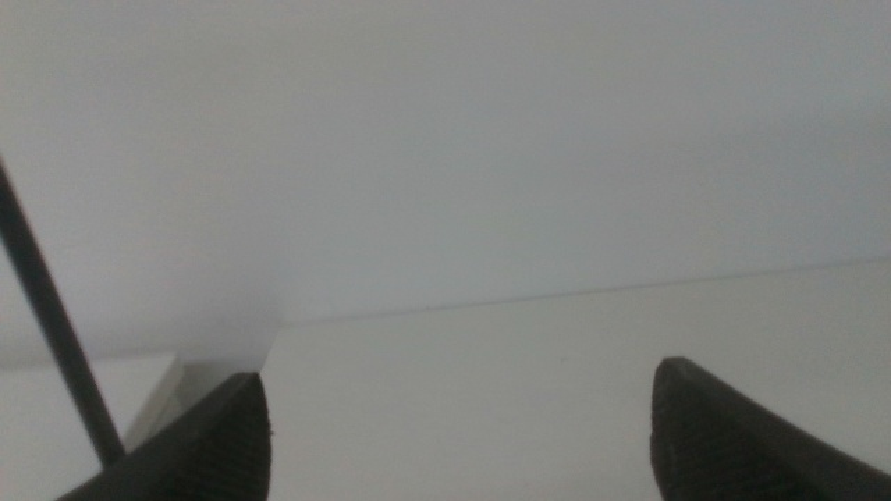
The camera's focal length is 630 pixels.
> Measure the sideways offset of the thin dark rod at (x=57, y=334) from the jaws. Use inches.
Around 10.3 inches to the left.
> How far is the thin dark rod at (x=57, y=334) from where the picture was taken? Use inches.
Roughly 16.6 inches from the viewpoint.
